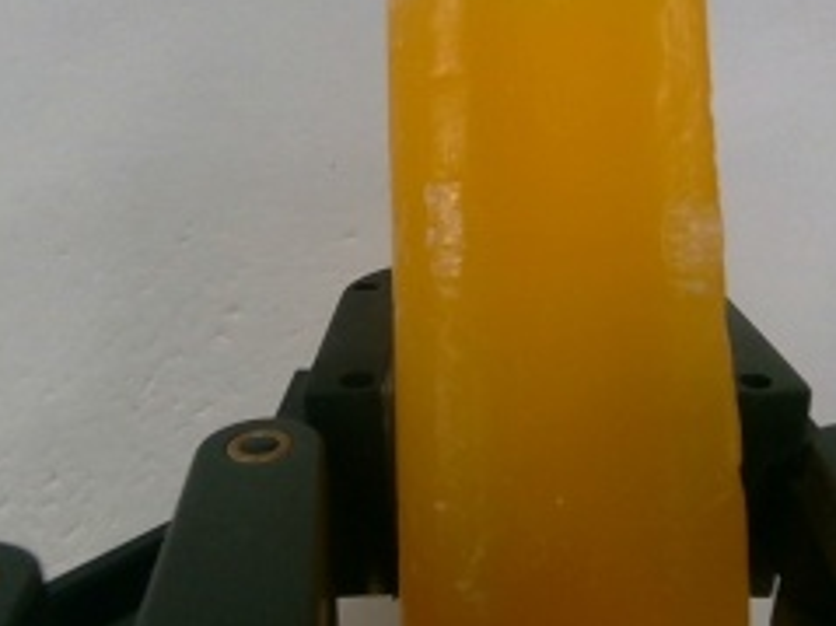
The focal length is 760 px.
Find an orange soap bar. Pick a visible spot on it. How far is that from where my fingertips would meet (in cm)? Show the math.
Where the fingertips would meet: at (509, 317), depth ≈ 10.8 cm
Orange soap bar: at (571, 491), depth ≈ 7.4 cm
Ahead = object depth − fingertip depth = 7.4 − 10.8 = -3.4 cm
Right of the fingertips ≈ 0.5 cm
Down from the fingertips ≈ 1.8 cm
Straight-line distance = √(ahead² + right² + down²) = √((-3.4)² + 0.5² + 1.8²) = 3.9 cm
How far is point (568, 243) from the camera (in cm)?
7.7
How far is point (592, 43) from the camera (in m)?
0.08
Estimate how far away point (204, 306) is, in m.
0.13
